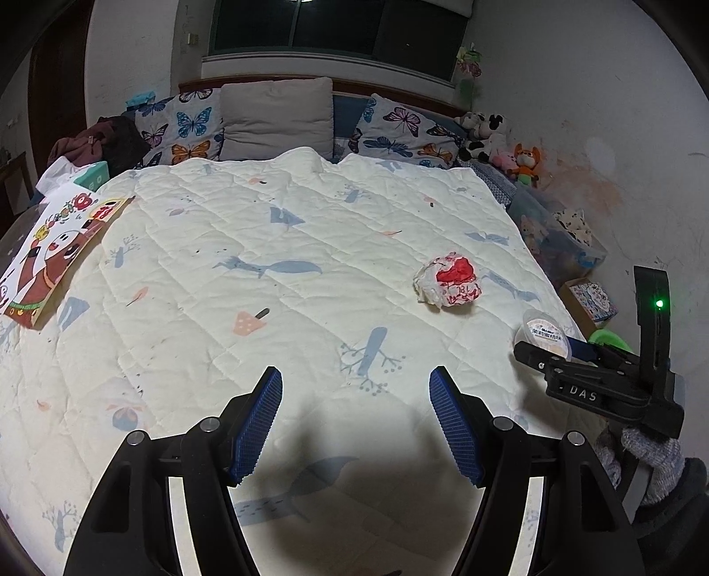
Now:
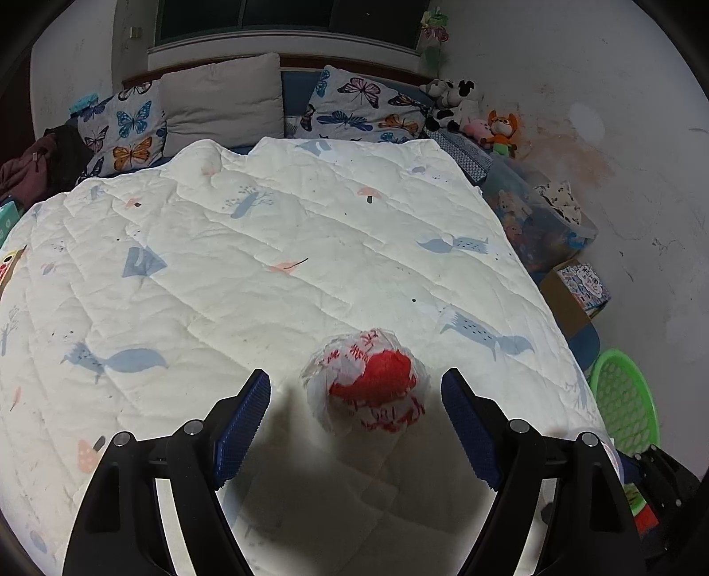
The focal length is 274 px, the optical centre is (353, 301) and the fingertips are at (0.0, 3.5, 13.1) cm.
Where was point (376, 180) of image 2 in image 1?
[435, 193]
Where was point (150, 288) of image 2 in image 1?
[297, 232]
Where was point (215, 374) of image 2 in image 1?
[359, 277]
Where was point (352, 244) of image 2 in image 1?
[426, 228]
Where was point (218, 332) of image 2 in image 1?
[355, 258]
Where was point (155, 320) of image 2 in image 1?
[307, 248]
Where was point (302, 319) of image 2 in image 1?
[404, 259]
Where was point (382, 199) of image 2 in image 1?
[439, 205]
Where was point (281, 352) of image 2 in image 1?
[396, 272]
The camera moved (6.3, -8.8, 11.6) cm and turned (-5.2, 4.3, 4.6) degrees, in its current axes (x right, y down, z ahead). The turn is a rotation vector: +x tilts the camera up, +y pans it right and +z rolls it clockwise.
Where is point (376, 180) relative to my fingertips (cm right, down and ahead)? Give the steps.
Match in image 1: (435, 193)
Lens distortion: too large to triangulate
Depth by eye: about 30.6 cm
Right of the camera: about 2.8 cm
Down from the camera: about -14.7 cm
Offset = (right, down, depth) - fingertips = (2.8, -14.7, 30.6) - (0.0, 3.5, 13.1) = (2.8, -18.2, 17.5) cm
Between the fingers? no
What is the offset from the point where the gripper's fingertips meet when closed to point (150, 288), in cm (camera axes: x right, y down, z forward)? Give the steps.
Match in image 1: (297, 232)
Lens distortion: too large to triangulate
Depth by eye: about 16.7 cm
Right of the camera: about -15.5 cm
Down from the camera: about -1.0 cm
Offset = (right, down, depth) - fingertips = (-15.5, -1.0, 16.7) - (0.0, 3.5, 13.1) = (-15.5, -4.5, 3.6) cm
Between the fingers? no
